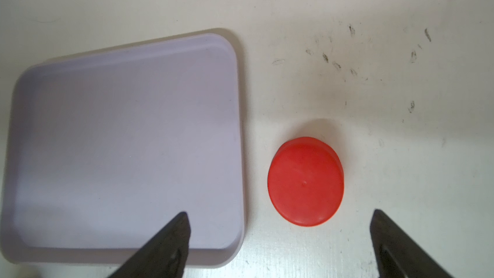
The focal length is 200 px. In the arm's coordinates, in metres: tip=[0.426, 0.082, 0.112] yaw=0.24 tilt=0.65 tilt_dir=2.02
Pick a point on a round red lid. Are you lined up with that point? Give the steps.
Round red lid: at (306, 182)
Spot straight below the gripper: (289, 192)
Offset right in the image ~ 0.014 m
Offset up in the image ~ 0.008 m
Image right, in the arm's axes = (cos(yaw), sin(yaw)) = (cos(0.24), sin(0.24)) = (0.971, 0.238)
Image up, in the arm's axes = (-sin(yaw), cos(yaw)) = (-0.238, 0.971)
Move = offset right * image right + offset up * image up = 0.014 * (0.971, 0.238) + 0.008 * (-0.238, 0.971) = (0.012, 0.011) m
Target = tip + move = (0.426, 0.082) + (0.012, 0.011) = (0.438, 0.093) m
Length of the move = sqrt(0.012**2 + 0.011**2) = 0.016 m
Lined up (within 0.02 m)? 0.016 < 0.02, so yes
